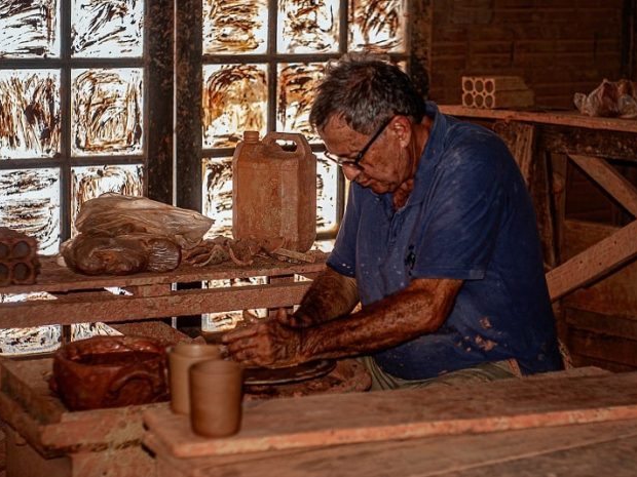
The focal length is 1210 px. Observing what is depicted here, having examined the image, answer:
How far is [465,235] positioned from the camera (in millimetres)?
3863

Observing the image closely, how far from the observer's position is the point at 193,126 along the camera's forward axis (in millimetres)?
6434

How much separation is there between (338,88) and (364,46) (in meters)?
3.01

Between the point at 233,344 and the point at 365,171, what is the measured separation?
0.75 m

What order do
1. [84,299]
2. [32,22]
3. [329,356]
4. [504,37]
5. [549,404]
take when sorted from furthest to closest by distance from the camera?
[504,37] > [32,22] > [84,299] > [329,356] > [549,404]

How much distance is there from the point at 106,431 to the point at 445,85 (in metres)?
4.45

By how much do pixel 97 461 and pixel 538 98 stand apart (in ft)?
16.9

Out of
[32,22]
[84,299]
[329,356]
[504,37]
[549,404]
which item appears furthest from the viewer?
[504,37]

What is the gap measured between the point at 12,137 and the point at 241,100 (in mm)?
1293

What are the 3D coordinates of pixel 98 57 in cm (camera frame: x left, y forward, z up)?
(112, 616, 92)

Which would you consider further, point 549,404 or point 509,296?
point 509,296

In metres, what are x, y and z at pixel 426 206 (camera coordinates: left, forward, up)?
(-0.36, 4.01, 0.11)

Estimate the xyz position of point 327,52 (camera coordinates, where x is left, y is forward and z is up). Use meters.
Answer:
(-0.05, 6.83, 1.05)

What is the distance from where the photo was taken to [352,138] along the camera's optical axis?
4.04m

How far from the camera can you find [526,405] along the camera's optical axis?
3.23m

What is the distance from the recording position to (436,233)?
3.89 m

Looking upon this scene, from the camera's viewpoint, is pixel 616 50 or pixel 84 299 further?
pixel 616 50

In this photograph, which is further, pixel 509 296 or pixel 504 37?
pixel 504 37

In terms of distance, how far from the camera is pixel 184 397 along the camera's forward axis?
9.82 feet

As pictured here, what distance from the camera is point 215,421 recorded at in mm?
2816

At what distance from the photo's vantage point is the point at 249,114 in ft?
21.9

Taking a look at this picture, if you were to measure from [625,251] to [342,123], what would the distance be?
9.15 ft

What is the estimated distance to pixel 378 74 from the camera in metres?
4.02
